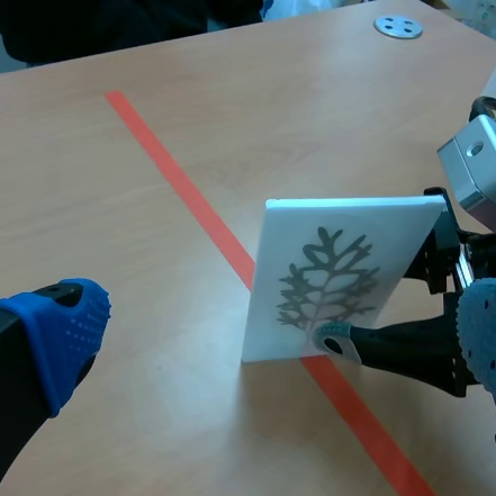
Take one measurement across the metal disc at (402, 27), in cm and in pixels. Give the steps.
True size ≈ 6.6 cm
Edges: (375, 21), (422, 32)
Size in pixels = √((422 − 375)² + (32 − 21)²) = 48 px
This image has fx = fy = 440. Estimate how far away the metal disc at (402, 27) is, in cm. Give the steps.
Distance = focal length × true size ÷ size in pixels = 440 × 6.6 ÷ 48 = 60.5 cm
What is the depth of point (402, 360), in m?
0.23
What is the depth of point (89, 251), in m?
0.35
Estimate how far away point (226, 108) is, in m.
0.47
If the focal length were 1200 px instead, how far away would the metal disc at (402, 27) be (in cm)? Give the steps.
Distance = focal length × true size ÷ size in pixels = 1200 × 6.6 ÷ 48 = 165.0 cm
